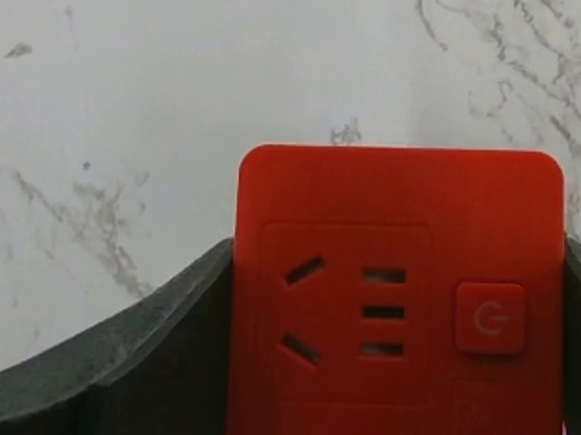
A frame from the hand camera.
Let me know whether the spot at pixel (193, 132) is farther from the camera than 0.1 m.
Yes

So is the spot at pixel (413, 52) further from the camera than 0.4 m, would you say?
No

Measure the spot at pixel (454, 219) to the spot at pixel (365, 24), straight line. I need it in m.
0.18 m

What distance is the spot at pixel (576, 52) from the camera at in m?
0.26 m

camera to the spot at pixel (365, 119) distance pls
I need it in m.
0.28 m

